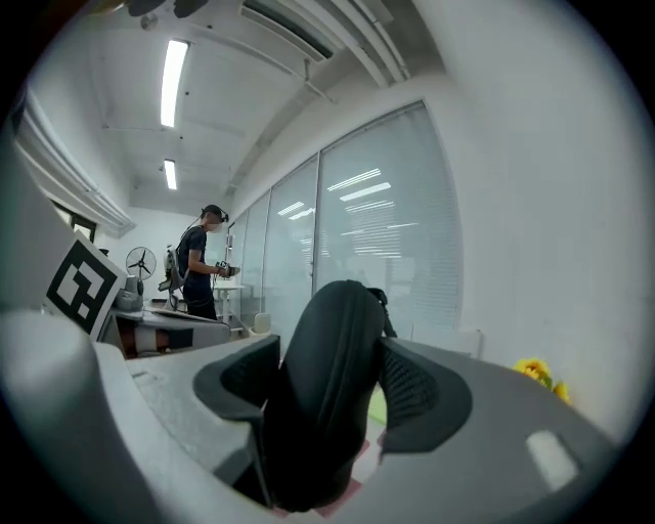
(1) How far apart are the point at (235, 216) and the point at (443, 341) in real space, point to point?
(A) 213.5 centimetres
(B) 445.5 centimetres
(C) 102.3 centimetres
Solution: (B) 445.5 centimetres
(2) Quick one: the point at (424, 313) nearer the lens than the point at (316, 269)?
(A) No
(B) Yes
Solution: (B) Yes
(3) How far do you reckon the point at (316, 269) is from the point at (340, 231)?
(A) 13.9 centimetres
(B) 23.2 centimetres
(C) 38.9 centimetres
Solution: (C) 38.9 centimetres
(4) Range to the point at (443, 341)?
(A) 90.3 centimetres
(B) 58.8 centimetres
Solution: (B) 58.8 centimetres
